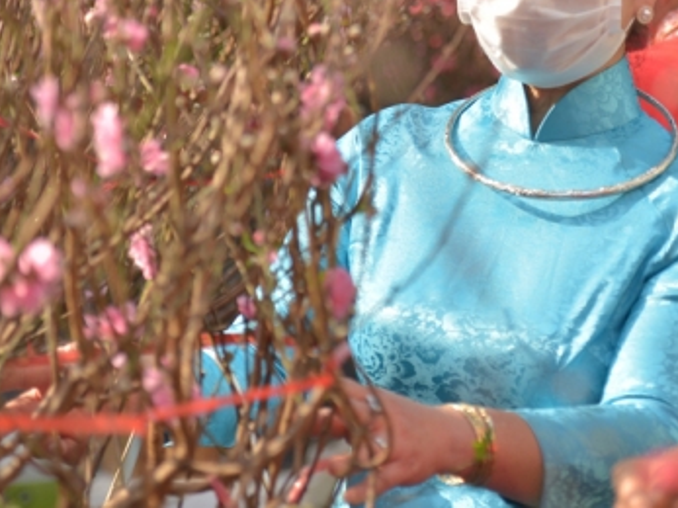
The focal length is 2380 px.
Relative to the camera, the spot at pixel (491,235) sits at a depth of 1.85m.
Checking the spot at pixel (307,340) against the silver necklace at (561,194), the farther from the camera turns out to be the silver necklace at (561,194).
The distance between the camera and the white face mask at (544,16) comes out to 1.90m.
As far as I can tell, the spot at pixel (571,301) is 1.79m from the camera.
From where the picture was taken, the spot at pixel (421,370) is about 1.79m away.
Going straight from the silver necklace at (561,194) to the white face mask at (544,16) covers 0.15m.
The actual distance between the spot at pixel (307,340) and the spot at pixel (491,235) is close to 0.40m.
